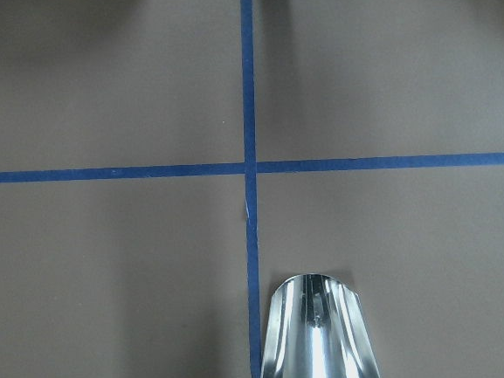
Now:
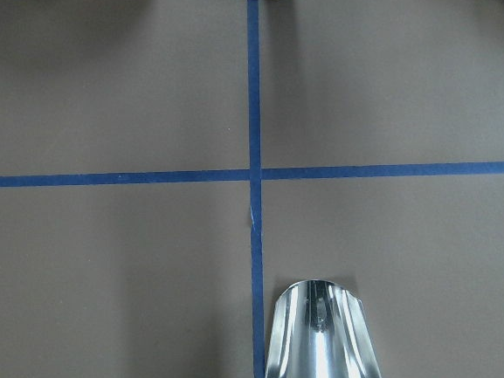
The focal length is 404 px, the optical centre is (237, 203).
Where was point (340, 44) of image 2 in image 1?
[335, 34]
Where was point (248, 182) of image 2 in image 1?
[243, 175]
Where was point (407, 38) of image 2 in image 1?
[403, 28]
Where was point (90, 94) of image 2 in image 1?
[82, 88]
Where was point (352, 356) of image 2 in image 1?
[349, 351]
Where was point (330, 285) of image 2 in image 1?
[327, 279]
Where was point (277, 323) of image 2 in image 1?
[273, 317]
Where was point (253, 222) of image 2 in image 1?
[248, 216]
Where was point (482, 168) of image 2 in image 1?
[480, 159]
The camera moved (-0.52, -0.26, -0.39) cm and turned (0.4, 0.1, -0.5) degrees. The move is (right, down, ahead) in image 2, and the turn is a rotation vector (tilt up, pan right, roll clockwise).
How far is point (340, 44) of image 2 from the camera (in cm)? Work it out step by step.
In image 1: (335, 34)
Lens distortion: small
With the camera's turn undone = (335, 34) rotated by (-0.4, -0.1, 0.5) degrees = (335, 38)
Shift in y = 38 − 44 = -6 px, too small to triangulate
Estimated depth ≈ 35.5 cm
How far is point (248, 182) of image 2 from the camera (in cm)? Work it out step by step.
In image 1: (243, 175)
Lens distortion: small
With the camera's turn undone = (243, 175) rotated by (-0.4, -0.1, 0.5) degrees = (243, 178)
Shift in x = 243 − 248 = -5 px, too small to triangulate
Estimated depth ≈ 35.9 cm
